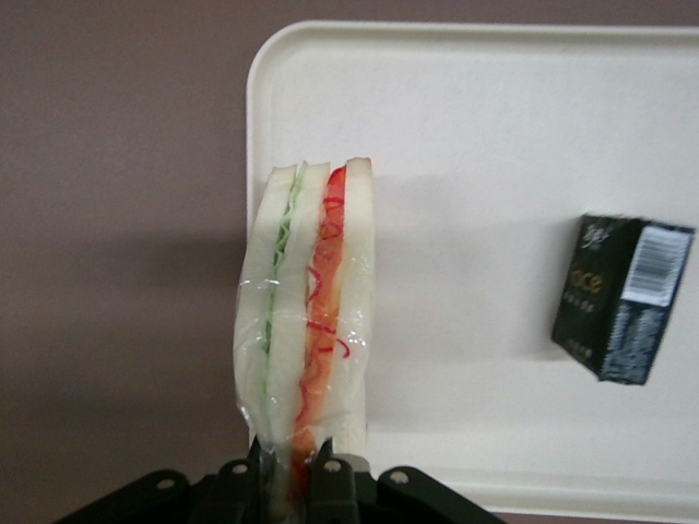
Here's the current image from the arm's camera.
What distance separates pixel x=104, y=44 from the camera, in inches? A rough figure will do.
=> 9 in
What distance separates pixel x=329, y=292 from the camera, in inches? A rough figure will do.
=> 5 in
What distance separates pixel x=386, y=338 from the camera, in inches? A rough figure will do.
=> 10 in
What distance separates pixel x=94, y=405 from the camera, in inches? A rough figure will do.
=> 10 in
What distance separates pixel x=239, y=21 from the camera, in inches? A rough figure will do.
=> 9 in
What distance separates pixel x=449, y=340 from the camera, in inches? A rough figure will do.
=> 10 in
